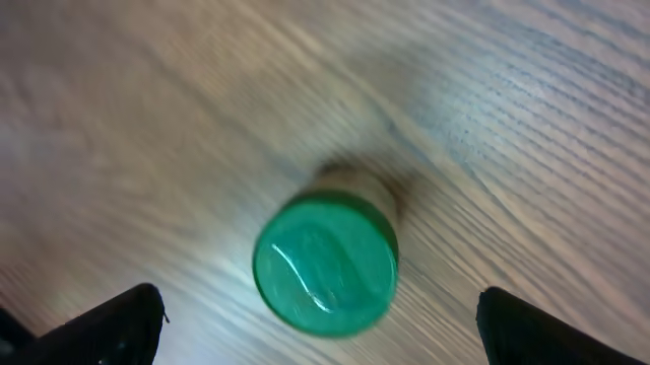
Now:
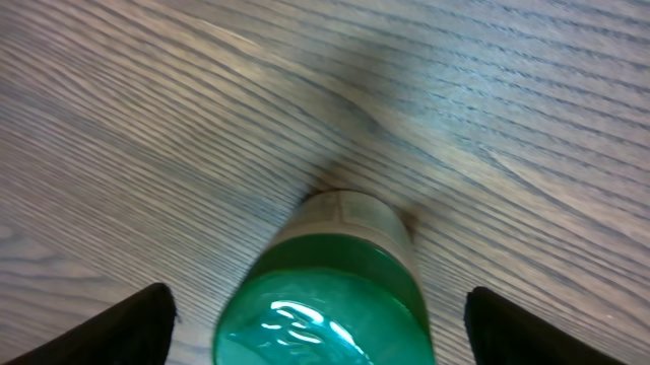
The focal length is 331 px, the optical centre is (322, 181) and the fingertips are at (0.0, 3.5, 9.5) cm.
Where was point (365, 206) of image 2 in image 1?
[372, 183]
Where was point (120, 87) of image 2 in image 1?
[202, 51]
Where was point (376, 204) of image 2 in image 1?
[380, 185]
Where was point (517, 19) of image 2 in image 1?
[515, 75]
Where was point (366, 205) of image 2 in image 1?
[373, 183]
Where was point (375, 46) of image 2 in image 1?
[408, 68]
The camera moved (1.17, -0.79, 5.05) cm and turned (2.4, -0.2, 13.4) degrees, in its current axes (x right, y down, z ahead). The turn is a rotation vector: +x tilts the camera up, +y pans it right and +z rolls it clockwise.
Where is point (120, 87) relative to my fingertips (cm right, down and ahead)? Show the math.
Same point in image 1: (202, 51)
Lens distortion: small
Without the rotation = (202, 51) rotated by (-2.4, 0.2, -13.4) degrees = (180, 97)
Parallax in x = 180 - 120 = 60 px
Pixels from centre = 180 - 322 = -142 px
Depth = (focal length * move right - pixels from centre * move ahead) / parallax = (331 * 1.17 - (-142) * 5.05) / 60 = (387.27 - (-717.1)) / 60 = 1104.37 / 60 = 18.4 cm
Right of the camera = (x - centre x) * depth / focal length = (120 - 322) * 18.4 / 331 = -11.2 cm
Down from the camera = (y - centre y) * depth / focal length = (87 - 181) * 18.4 / 331 = -5.2 cm
Offset = (right, down, depth) - fingertips = (-11.2, -5.2, 18.4) - (0.0, 3.5, 9.5) = (-11.2, -8.7, 8.9) cm
Would closing now pinch that exact spot? no
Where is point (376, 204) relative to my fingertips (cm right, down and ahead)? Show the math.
Same point in image 1: (380, 185)
Lens distortion: small
Without the rotation = (380, 185) rotated by (-2.4, 0.2, -13.4) degrees = (382, 185)
Parallax in y = 185 - 204 = -19 px
Pixels from centre = 185 - 181 = 4 px
Depth = (focal length * move down - pixels from centre * move ahead) / parallax = (331 * (-0.79) - 4 * 5.05) / (-19) = (-261.49 - 20.2) / (-19) = -281.69 / (-19) = 14.8 cm
Right of the camera = (x - centre x) * depth / focal length = (376 - 322) * 14.8 / 331 = 2.4 cm
Down from the camera = (y - centre y) * depth / focal length = (204 - 181) * 14.8 / 331 = 1.0 cm
Offset = (right, down, depth) - fingertips = (2.4, 1.0, 14.8) - (0.0, 3.5, 9.5) = (2.4, -2.5, 5.3) cm
Would closing now pinch that exact spot? no
